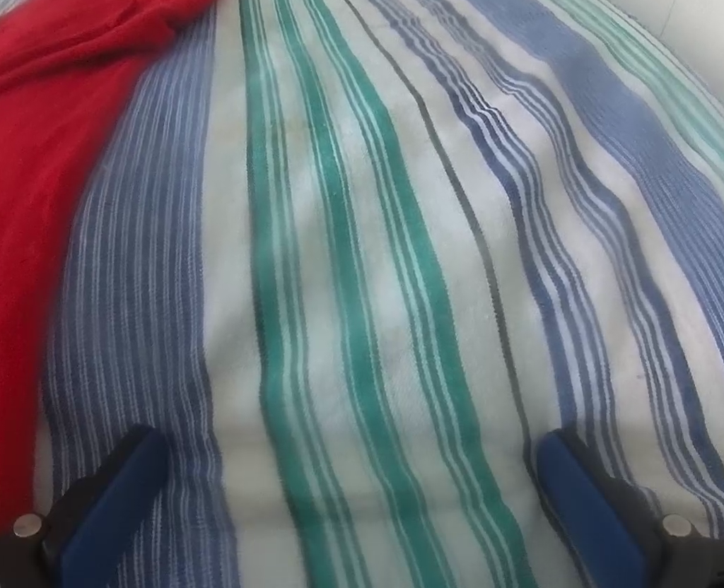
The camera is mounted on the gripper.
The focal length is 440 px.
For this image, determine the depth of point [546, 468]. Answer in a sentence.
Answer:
The range from the camera to point [546, 468] is 8.6 centimetres.
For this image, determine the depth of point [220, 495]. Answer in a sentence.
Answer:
The range from the camera to point [220, 495] is 8.4 centimetres.
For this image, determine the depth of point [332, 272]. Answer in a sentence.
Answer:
The range from the camera to point [332, 272] is 11.4 centimetres.
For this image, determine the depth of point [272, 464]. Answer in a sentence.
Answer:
The range from the camera to point [272, 464] is 8.8 centimetres.
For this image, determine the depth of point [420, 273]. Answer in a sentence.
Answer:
The range from the camera to point [420, 273] is 11.5 centimetres.
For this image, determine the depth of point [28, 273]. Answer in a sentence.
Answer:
The range from the camera to point [28, 273] is 10.2 centimetres.
